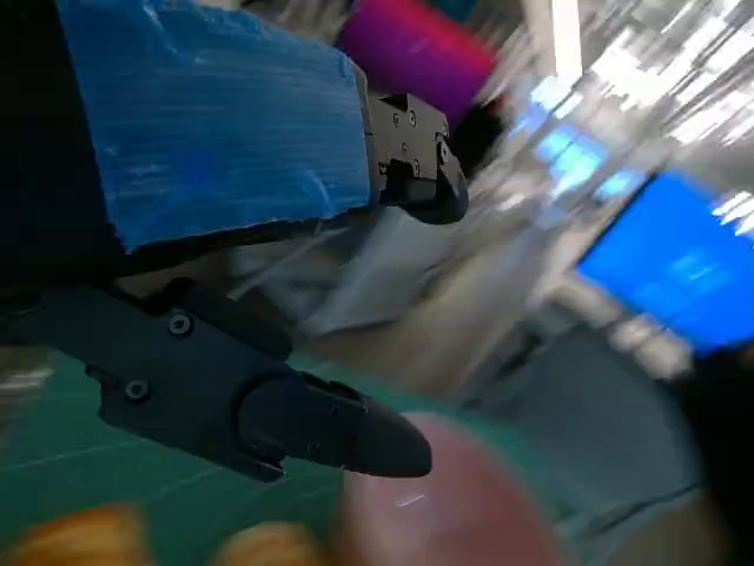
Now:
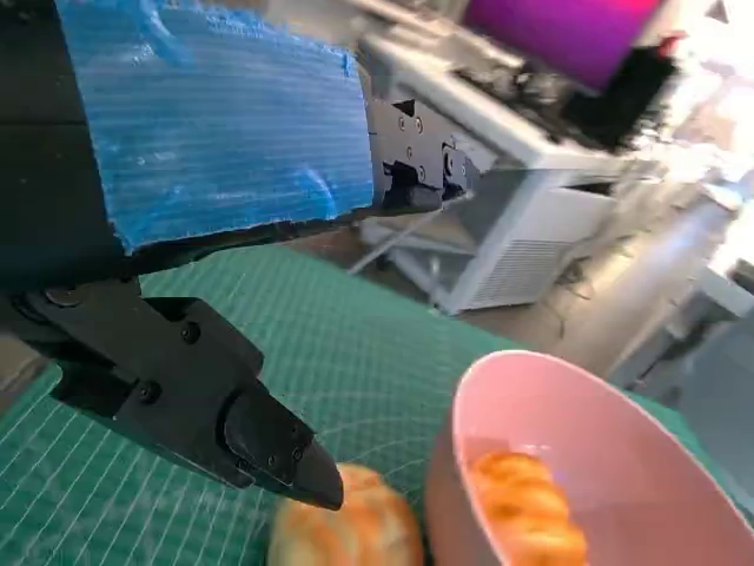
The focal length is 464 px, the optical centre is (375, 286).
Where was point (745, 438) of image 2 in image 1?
[560, 433]
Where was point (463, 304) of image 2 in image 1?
[329, 325]
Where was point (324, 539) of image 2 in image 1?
out of view
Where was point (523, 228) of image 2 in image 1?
[384, 257]
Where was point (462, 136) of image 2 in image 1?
hidden
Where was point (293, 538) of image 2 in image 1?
out of view
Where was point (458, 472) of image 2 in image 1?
[376, 527]
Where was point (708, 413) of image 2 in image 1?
[535, 416]
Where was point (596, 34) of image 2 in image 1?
[441, 90]
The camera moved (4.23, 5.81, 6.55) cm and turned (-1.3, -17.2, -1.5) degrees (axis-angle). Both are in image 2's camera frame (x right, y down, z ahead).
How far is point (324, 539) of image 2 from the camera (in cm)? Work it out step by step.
In image 1: out of view, so can't triangulate
Estimated depth ≈ 20.6 cm
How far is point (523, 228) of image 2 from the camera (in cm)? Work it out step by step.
In image 1: (384, 257)
Lens distortion: small
With the camera's turn undone = (384, 257) rotated by (1.3, 17.2, 1.5) degrees = (530, 247)
Shift in y = 247 - 228 = 19 px
Pixels from centre = 247 - 286 = -39 px
Depth = (focal length × move down - pixels from centre × move ahead) / shift = (464 × 5.81 - (-39) × 6.55) / 19 = (2695.84 - (-255.45)) / 19 = 2951.29 / 19 = 155.3 cm
